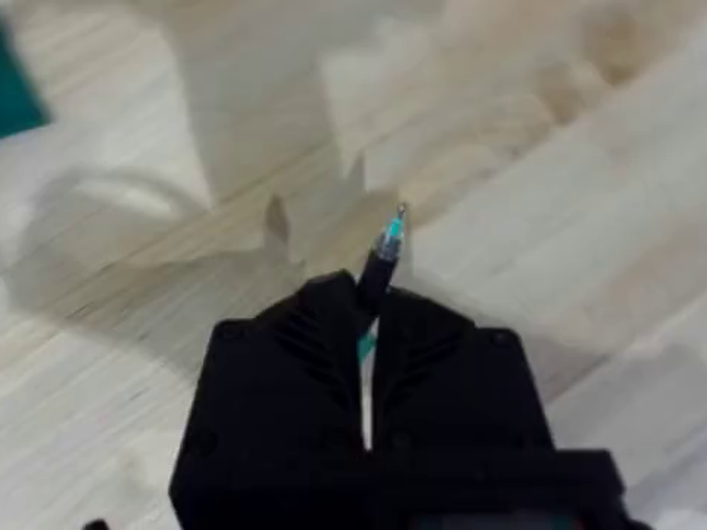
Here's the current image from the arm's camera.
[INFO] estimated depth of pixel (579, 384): 318mm
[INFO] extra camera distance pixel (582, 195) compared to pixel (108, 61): 64mm
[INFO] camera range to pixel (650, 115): 281mm
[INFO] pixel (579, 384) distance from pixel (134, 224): 259mm
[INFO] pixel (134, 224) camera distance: 240mm
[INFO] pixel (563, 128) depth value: 272mm
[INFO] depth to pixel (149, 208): 239mm
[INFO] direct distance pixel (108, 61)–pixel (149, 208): 62mm
